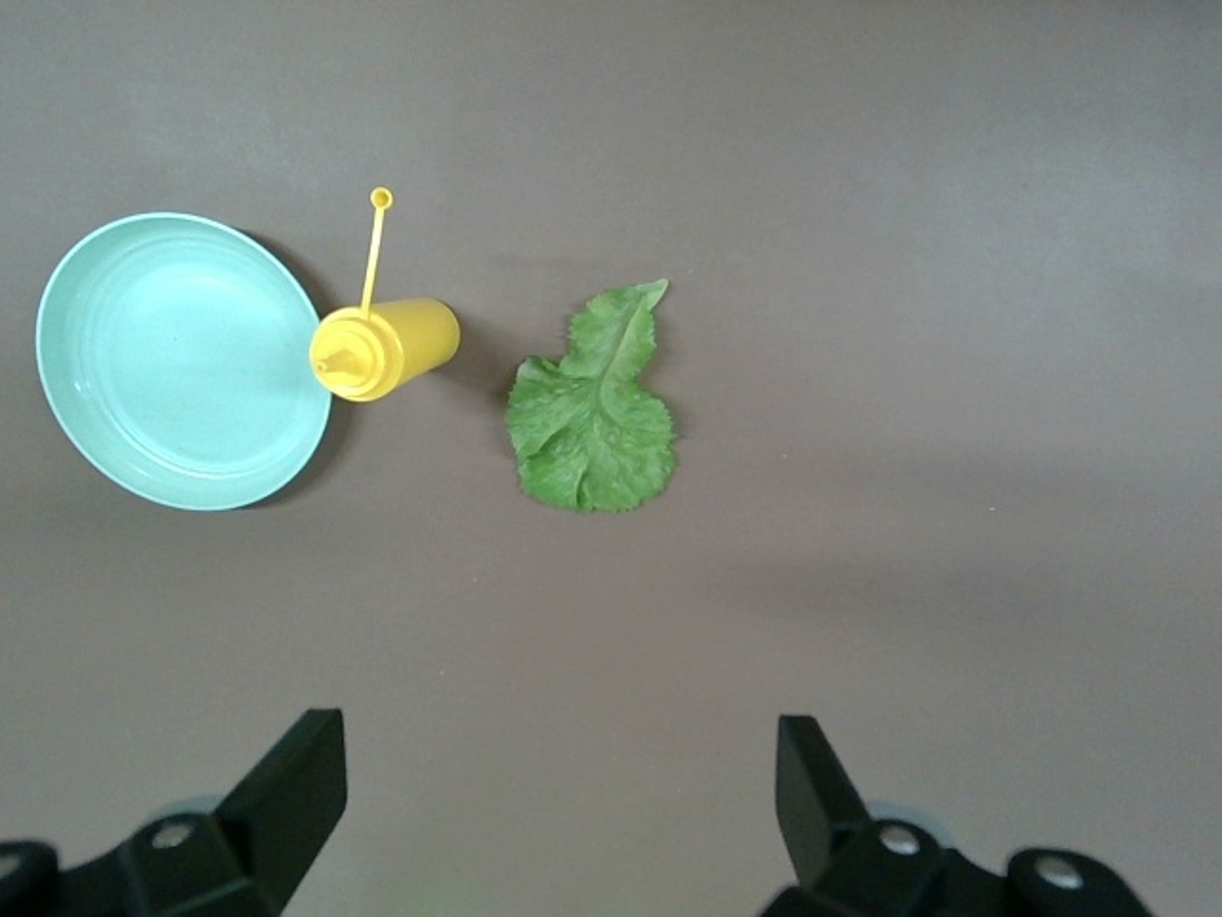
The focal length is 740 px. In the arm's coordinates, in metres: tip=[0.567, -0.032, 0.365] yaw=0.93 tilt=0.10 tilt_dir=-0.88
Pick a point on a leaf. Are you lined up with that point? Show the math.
Leaf: pixel (592, 434)
Where the gripper would land: (607, 437)
Gap right in the picture ≈ -0.010 m
Gap up in the picture ≈ 0.003 m
Picture right, in the arm's axes = (cos(yaw), sin(yaw)) = (cos(0.93), sin(0.93)) = (0.598, 0.802)
Picture up, in the arm's axes = (-sin(yaw), cos(yaw)) = (-0.802, 0.598)
Move = gap right × picture right + gap up × picture up = -0.010 × (0.598, 0.802) + 0.003 × (-0.802, 0.598) = (-0.008, -0.006) m
New position = tip + move = (0.567, -0.032) + (-0.008, -0.006) = (0.559, -0.038) m
Distance to move = √((-0.008)² + (-0.006)²) = 0.010 m
Lined up (within 0.02 m)? 0.010 < 0.02, so yes
